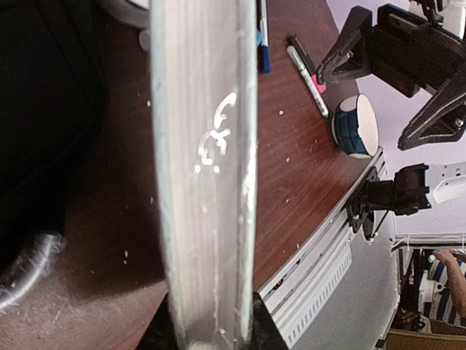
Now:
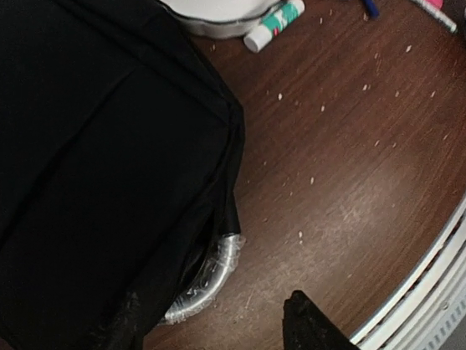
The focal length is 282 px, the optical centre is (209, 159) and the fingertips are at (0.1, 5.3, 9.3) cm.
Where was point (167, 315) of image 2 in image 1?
out of view
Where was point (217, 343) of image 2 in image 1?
out of view
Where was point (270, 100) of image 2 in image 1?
[138, 102]
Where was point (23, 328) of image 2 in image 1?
out of view
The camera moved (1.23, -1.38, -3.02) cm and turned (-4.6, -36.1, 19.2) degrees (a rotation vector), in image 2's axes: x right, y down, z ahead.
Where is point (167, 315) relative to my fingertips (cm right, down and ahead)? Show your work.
Match in image 1: out of view, so can't triangulate
Estimated depth ~ 21.2 cm
Right of the camera ~ -3.6 cm
Down from the camera ~ 13.1 cm
Offset = (right, down, depth) - fingertips = (-3.6, 13.1, 21.2) - (0.1, 5.3, 9.3) = (-3.7, 7.8, 11.9) cm
If I closed now, would that point be between the fingertips? no
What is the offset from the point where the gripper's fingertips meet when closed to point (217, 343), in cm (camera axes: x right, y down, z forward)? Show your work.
Match in image 1: out of view, so can't triangulate
Estimated depth ~ 22.6 cm
Right of the camera ~ 0.8 cm
Down from the camera ~ 17.2 cm
Offset = (right, down, depth) - fingertips = (0.8, 17.2, 22.6) - (0.1, 5.3, 9.3) = (0.7, 11.9, 13.3) cm
If I closed now, would that point be between the fingertips? no
